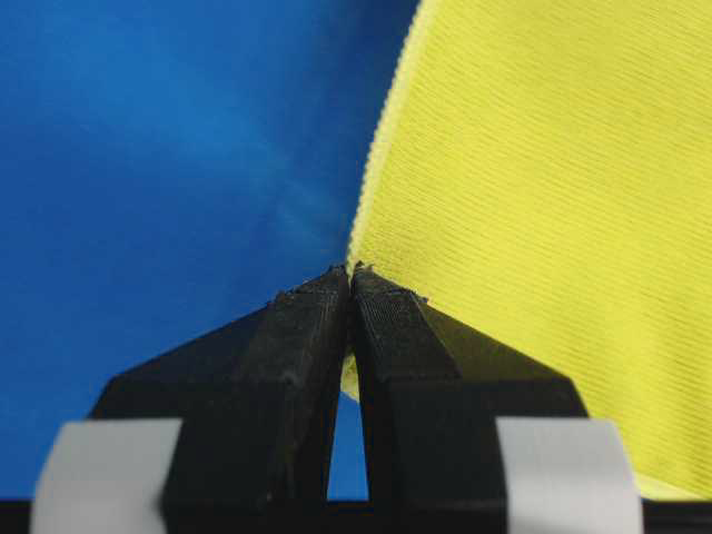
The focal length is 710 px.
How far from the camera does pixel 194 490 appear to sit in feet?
0.228

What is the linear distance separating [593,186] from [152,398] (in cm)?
14.6

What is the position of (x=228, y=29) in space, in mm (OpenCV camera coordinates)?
(-33, -67, 204)

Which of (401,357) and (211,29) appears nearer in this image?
(401,357)

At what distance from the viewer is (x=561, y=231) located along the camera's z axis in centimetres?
19.1

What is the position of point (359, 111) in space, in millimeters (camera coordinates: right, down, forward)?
(5, -44, 204)

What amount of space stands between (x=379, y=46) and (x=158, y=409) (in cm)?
15.0

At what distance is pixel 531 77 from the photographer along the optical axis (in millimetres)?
192

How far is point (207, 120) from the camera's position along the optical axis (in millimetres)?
205

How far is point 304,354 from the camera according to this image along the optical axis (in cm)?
10.5

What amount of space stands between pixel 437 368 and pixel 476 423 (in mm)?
14

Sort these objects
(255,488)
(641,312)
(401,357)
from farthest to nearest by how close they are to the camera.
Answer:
1. (641,312)
2. (401,357)
3. (255,488)

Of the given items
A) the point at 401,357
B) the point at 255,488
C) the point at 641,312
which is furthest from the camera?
the point at 641,312

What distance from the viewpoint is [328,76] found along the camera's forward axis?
0.204 metres

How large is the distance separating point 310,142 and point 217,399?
130 millimetres

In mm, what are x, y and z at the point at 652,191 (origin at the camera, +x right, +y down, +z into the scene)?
(84, -19, 192)

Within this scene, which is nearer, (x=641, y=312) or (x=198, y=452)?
(x=198, y=452)

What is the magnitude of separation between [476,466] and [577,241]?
0.127 meters

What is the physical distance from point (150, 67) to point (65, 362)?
9.0 centimetres

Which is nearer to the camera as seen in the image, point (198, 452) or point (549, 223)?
point (198, 452)

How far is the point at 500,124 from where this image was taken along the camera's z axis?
0.630 feet

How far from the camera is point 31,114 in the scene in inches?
8.17

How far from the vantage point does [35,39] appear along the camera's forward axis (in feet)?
0.680
